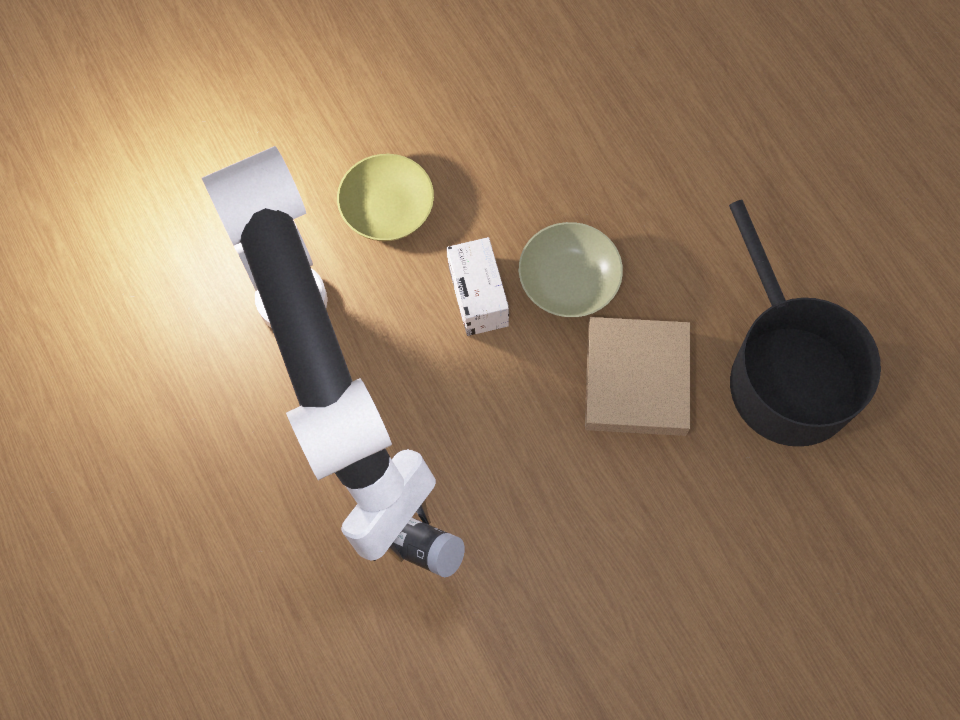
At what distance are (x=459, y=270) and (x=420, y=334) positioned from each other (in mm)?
124

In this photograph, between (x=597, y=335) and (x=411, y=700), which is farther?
(x=597, y=335)

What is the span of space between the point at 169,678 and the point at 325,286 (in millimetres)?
639

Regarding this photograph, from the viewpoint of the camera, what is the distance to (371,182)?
1950 millimetres

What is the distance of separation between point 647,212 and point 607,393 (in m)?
0.336

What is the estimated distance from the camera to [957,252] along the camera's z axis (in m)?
1.904

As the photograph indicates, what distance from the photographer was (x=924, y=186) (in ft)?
6.383

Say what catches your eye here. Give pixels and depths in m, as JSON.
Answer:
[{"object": "box", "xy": [638, 376], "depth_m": 1.797}]

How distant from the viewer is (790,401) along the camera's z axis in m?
1.818

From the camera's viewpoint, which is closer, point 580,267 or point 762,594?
point 762,594

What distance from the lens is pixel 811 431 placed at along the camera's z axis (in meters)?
1.714

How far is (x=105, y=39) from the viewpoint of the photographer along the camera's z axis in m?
2.061

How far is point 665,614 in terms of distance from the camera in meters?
1.715

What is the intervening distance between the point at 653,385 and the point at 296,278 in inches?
26.68

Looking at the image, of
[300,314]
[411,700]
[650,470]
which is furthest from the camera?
[650,470]

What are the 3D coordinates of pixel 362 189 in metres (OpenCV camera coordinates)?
(-0.193, -0.280, 1.945)

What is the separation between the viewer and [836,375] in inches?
72.11

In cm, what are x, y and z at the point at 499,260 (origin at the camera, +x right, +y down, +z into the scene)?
(3.1, -16.0, 190.9)
